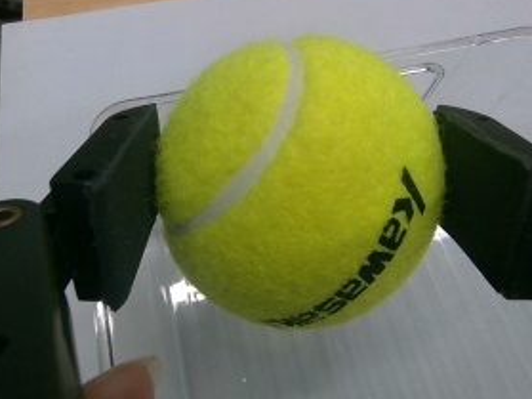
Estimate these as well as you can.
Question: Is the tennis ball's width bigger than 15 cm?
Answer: no

